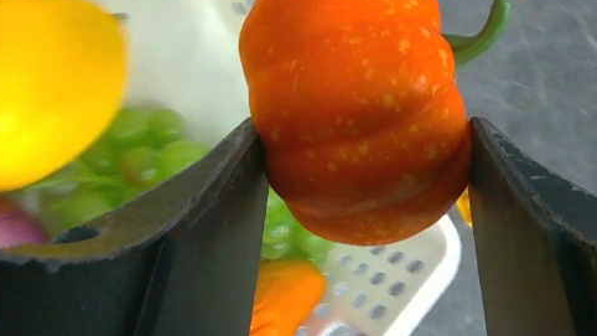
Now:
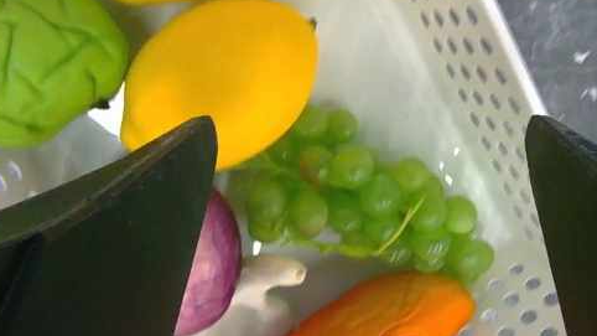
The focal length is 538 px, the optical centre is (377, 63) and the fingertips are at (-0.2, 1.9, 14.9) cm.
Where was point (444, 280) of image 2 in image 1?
[293, 263]
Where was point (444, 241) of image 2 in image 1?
[285, 222]
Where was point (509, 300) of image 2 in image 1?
[358, 269]
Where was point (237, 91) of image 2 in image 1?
[33, 94]
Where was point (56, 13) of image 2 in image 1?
out of view
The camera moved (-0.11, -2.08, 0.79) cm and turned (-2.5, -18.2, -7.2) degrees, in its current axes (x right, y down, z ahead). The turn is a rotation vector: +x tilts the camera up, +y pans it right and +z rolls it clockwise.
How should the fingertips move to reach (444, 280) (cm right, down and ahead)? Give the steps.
In image 1: (293, 263)
Lens distortion: small
Without the rotation = (293, 263) rotated by (2.5, 18.2, 7.2) degrees = (442, 234)
Disparity in y = 234 - 280 = -46 px
Pixels from centre = 234 - 63 = 171 px
Depth = (focal length × move down - pixels from centre × move ahead) / disparity = (538 × (-2.08) - 171 × 0.79) / (-46) = (-1119.04 - 135.09) / (-46) = -1254.13 / (-46) = 27.3 cm
Right of the camera = (x - centre x) × depth / focal length = (444 - 377) × 27.3 / 538 = 3.4 cm
Down from the camera = (y - centre y) × depth / focal length = (280 - 63) × 27.3 / 538 = 11.0 cm
From the fingertips = (right, down, depth) - fingertips = (3.4, 11.0, 27.3) - (-0.2, 1.9, 14.9) = (3.6, 9.1, 12.4) cm
Between the fingers? no
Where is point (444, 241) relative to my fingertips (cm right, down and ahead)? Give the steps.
In image 1: (285, 222)
Lens distortion: small
Without the rotation = (285, 222) rotated by (2.5, 18.2, 7.2) degrees = (440, 194)
Disparity in y = 194 - 241 = -47 px
Pixels from centre = 194 - 63 = 131 px
Depth = (focal length × move down - pixels from centre × move ahead) / disparity = (538 × (-2.08) - 131 × 0.79) / (-47) = (-1119.04 - 103.49) / (-47) = -1222.53 / (-47) = 26.0 cm
Right of the camera = (x - centre x) × depth / focal length = (444 - 377) × 26.0 / 538 = 3.2 cm
Down from the camera = (y - centre y) × depth / focal length = (241 - 63) × 26.0 / 538 = 8.6 cm
From the fingertips = (right, down, depth) - fingertips = (3.2, 8.6, 26.0) - (-0.2, 1.9, 14.9) = (3.4, 6.7, 11.1) cm
Between the fingers? no
